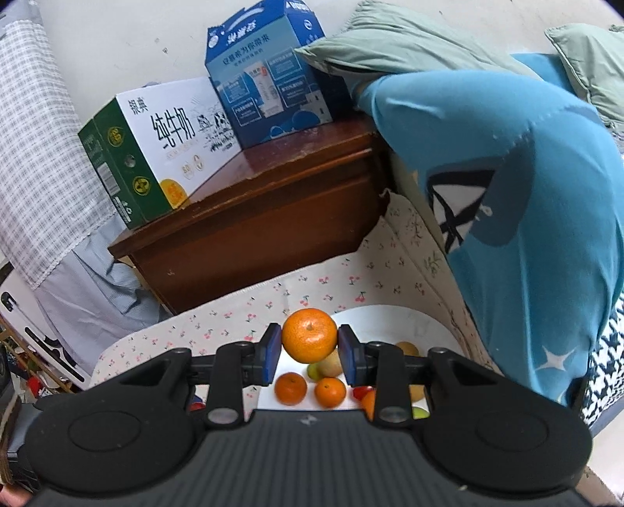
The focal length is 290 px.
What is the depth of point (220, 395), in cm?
6.4
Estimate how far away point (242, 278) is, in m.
0.472
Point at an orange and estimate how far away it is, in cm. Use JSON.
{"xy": [309, 334], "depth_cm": 13.5}
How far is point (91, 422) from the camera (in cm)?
4.2
